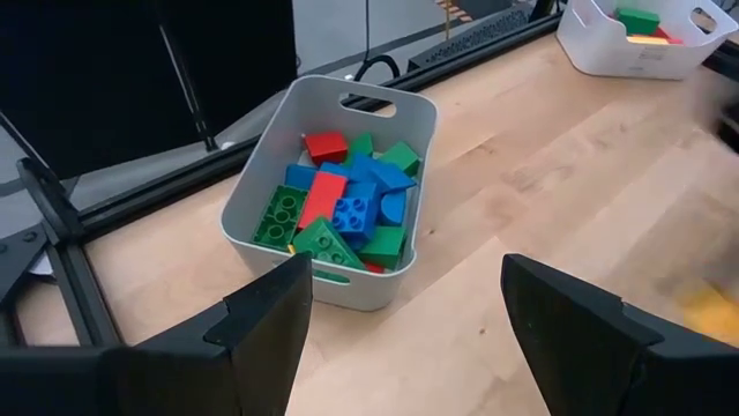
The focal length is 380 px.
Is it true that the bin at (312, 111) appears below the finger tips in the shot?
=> No.
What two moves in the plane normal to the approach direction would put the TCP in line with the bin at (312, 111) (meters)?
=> Left 0.073 metres, up 0.021 metres.
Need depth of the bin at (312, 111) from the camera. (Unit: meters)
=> 0.383 metres.
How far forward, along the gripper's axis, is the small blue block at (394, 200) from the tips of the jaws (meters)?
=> 0.229 metres.
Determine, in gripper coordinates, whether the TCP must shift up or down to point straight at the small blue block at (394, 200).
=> Down.
